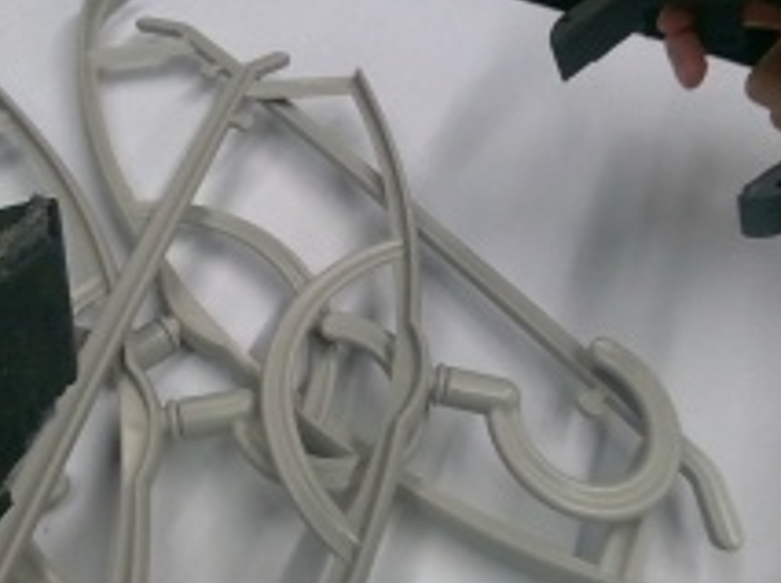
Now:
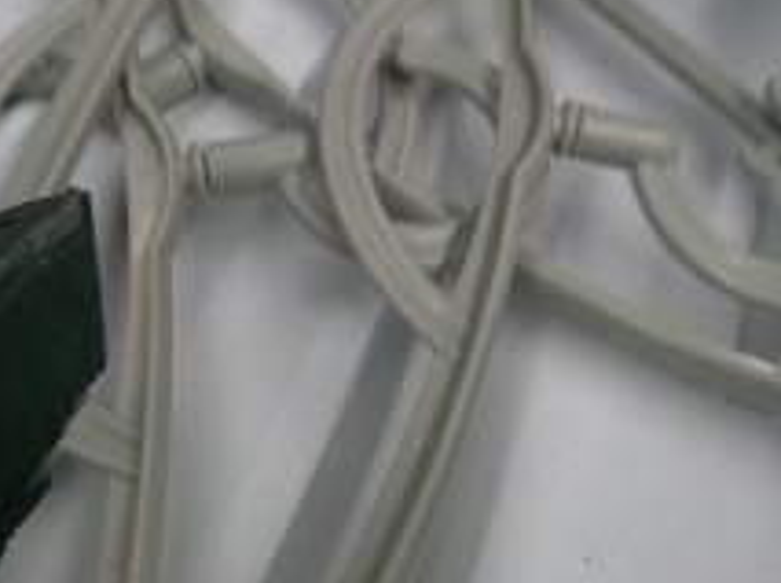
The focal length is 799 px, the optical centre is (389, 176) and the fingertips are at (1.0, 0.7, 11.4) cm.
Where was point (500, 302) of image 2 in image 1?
[381, 518]
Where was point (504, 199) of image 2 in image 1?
[389, 440]
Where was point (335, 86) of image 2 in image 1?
[276, 348]
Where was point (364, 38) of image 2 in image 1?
[300, 311]
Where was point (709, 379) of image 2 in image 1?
[551, 577]
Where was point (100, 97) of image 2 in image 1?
[107, 364]
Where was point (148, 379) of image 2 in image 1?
[131, 582]
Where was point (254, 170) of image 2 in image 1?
[214, 419]
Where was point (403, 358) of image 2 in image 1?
[320, 565]
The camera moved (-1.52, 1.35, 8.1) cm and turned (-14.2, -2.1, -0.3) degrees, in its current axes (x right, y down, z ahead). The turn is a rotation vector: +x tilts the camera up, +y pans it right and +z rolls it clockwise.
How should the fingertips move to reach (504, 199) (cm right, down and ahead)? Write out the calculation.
In image 1: (389, 440)
Lens distortion: small
With the camera's turn undone = (389, 440) rotated by (14.2, 2.1, 0.3) degrees = (417, 233)
Shift in x = 417 - 504 = -87 px
Pixels from centre = 417 - 389 = 28 px
Depth = (focal length * move right - pixels from centre * move ahead) / shift = (799 * (-1.52) - 28 * 8.1) / (-87) = (-1214.48 - 226.8) / (-87) = -1441.28 / (-87) = 16.6 cm
Right of the camera = (x - centre x) * depth / focal length = (504 - 389) * 16.6 / 799 = 2.4 cm
Down from the camera = (y - centre y) * depth / focal length = (199 - 176) * 16.6 / 799 = 0.5 cm
From the fingertips = (right, down, depth) - fingertips = (2.4, 0.5, 16.6) - (1.0, 0.7, 11.4) = (1.4, -0.2, 5.2) cm
Would the fingertips close on that exact spot? no
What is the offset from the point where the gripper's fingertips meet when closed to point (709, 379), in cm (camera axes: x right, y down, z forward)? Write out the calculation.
In image 1: (551, 577)
Lens distortion: small
With the camera's turn undone = (551, 577) rotated by (14.2, 2.1, 0.3) degrees = (565, 355)
Shift in x = 565 - 709 = -144 px
Pixels from centre = 565 - 389 = 176 px
Depth = (focal length * move right - pixels from centre * move ahead) / shift = (799 * (-1.52) - 176 * 8.1) / (-144) = (-1214.48 - 1425.6) / (-144) = -2640.08 / (-144) = 18.3 cm
Right of the camera = (x - centre x) * depth / focal length = (709 - 389) * 18.3 / 799 = 7.3 cm
Down from the camera = (y - centre y) * depth / focal length = (379 - 176) * 18.3 / 799 = 4.6 cm
From the fingertips = (right, down, depth) - fingertips = (7.3, 4.6, 18.3) - (1.0, 0.7, 11.4) = (6.3, 3.9, 6.9) cm
Would the fingertips close on that exact spot? no
